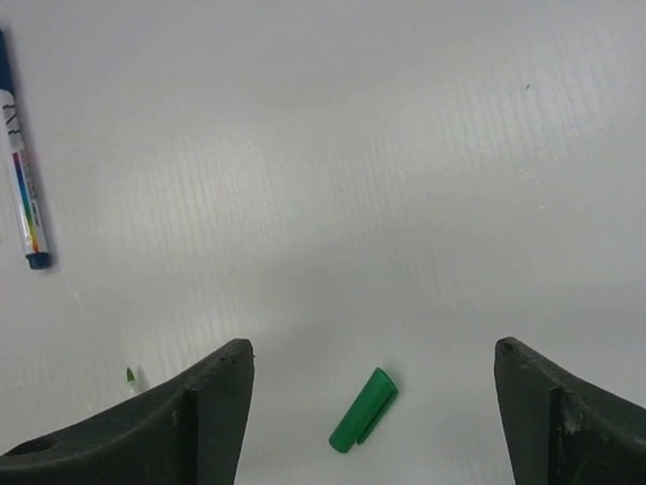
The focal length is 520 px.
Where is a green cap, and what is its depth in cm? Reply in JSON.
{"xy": [362, 409], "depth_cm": 23.2}
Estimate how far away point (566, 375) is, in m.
0.113
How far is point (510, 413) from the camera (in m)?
0.135
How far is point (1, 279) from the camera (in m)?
0.285
